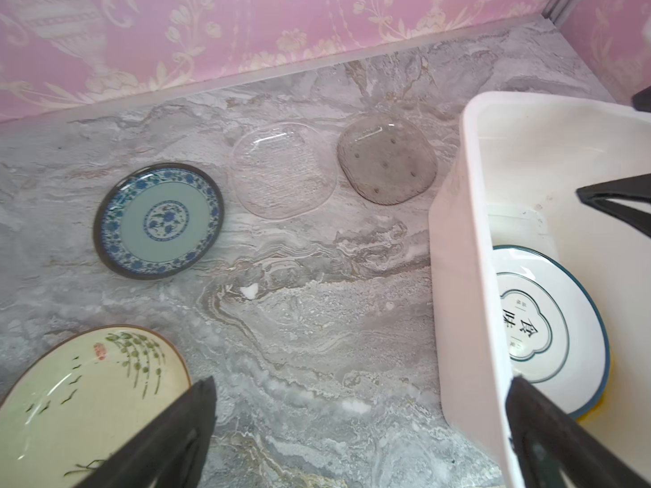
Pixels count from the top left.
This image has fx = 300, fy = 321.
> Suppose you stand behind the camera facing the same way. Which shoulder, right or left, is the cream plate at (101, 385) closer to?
left
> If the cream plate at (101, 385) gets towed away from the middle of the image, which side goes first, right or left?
left
